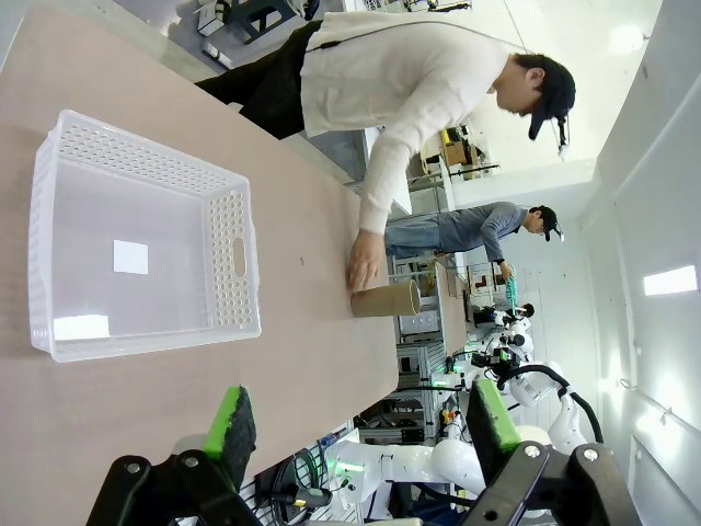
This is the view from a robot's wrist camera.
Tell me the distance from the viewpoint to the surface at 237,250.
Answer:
514 mm
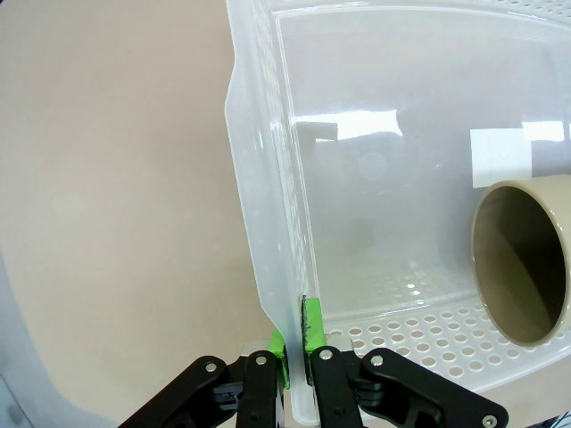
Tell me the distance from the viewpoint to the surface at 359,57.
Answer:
176 mm
